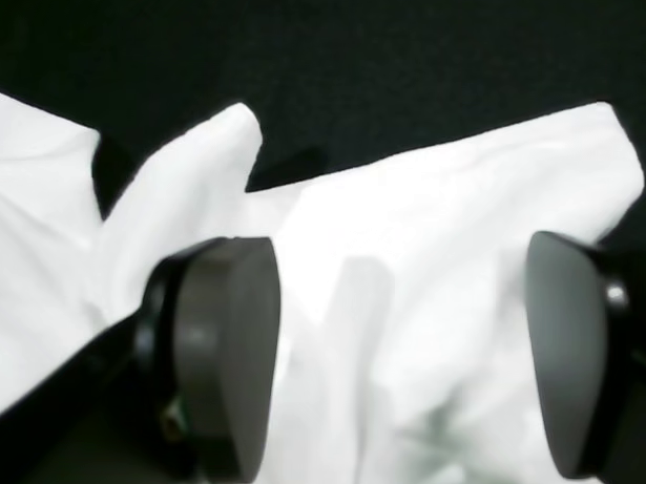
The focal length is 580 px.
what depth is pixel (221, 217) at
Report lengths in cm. I'd say 15.2 cm.
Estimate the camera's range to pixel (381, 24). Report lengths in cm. 21.2 cm, roughly.
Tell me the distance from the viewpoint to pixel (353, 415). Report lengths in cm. Around 15.3 cm.
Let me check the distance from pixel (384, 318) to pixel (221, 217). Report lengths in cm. Looks like 5.1 cm.
